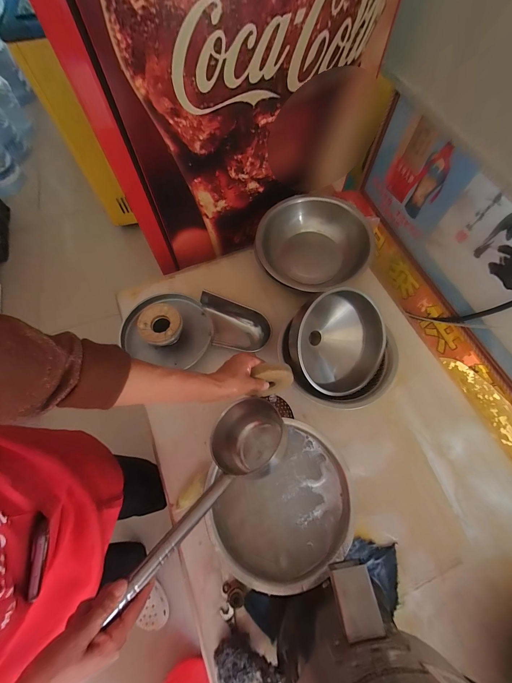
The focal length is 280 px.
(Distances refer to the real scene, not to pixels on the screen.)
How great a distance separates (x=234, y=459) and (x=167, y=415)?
0.955ft

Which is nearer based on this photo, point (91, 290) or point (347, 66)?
point (347, 66)

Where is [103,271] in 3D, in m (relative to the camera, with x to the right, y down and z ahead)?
(-1.068, -0.490, 1.943)

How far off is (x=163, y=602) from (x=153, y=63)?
1426 millimetres

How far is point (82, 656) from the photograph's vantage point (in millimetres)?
290

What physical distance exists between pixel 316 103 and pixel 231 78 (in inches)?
8.81

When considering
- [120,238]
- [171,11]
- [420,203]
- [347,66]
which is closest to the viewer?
[171,11]

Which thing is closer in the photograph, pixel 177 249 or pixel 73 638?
pixel 73 638

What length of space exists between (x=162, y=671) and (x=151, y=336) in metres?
1.149

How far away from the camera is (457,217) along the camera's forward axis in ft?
2.150

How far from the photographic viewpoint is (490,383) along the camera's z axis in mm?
716

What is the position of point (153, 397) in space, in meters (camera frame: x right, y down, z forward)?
(-0.145, 0.079, 0.394)

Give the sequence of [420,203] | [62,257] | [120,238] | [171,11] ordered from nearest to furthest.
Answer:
[171,11] → [420,203] → [120,238] → [62,257]

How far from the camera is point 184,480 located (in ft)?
2.192

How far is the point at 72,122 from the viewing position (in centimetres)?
113.5

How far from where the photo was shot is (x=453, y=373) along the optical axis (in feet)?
2.657

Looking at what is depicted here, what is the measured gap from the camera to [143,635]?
3.348 feet

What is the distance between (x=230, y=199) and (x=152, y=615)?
4.317 feet

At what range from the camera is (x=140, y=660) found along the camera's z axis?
0.973 metres

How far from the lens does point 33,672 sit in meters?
0.275

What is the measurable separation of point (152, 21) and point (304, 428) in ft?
2.666

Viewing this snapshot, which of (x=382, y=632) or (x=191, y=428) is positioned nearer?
(x=382, y=632)

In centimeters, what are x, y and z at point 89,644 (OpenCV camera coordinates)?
(-18.0, 32.7, 30.1)
